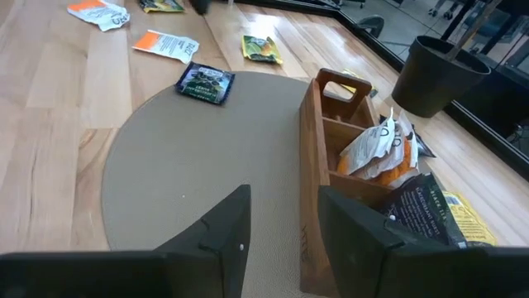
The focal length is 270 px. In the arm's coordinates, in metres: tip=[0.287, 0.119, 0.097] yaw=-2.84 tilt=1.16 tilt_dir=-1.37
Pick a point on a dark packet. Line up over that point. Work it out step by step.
Dark packet: pixel (204, 83)
Where the gripper would land: (240, 290)
Error right in the image ≈ -0.063 m
Error up in the image ≈ 0.241 m
Image right, in the arm's axes = (cos(yaw), sin(yaw)) = (cos(-2.84), sin(-2.84)) = (-0.955, -0.297)
Image up, in the arm's axes = (-sin(yaw), cos(yaw)) = (0.297, -0.955)
Move = error right × image right + error up × image up = -0.063 × (-0.955, -0.297) + 0.241 × (0.297, -0.955) = (0.132, -0.211) m
New position = tip + move = (0.287, 0.119) + (0.132, -0.211) = (0.419, -0.092) m
Distance to move = √(0.132² + (-0.211)²) = 0.249 m
Lined up to begin with (within 0.02 m)? 0.249 ≥ 0.02, so no
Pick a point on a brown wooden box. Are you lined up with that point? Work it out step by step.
Brown wooden box: pixel (322, 122)
Where the gripper would land: (240, 290)
Error right in the image ≈ 0.068 m
Error up in the image ≈ 0.150 m
Image right, in the arm's axes = (cos(yaw), sin(yaw)) = (cos(-2.84), sin(-2.84)) = (-0.955, -0.297)
Image up, in the arm's axes = (-sin(yaw), cos(yaw)) = (0.297, -0.955)
Move = error right × image right + error up × image up = 0.068 × (-0.955, -0.297) + 0.150 × (0.297, -0.955) = (-0.020, -0.163) m
New position = tip + move = (0.287, 0.119) + (-0.020, -0.163) = (0.267, -0.044) m
Distance to move = √((-0.020)² + (-0.163)²) = 0.164 m
Lined up (within 0.02 m)? 0.164 ≥ 0.02, so no
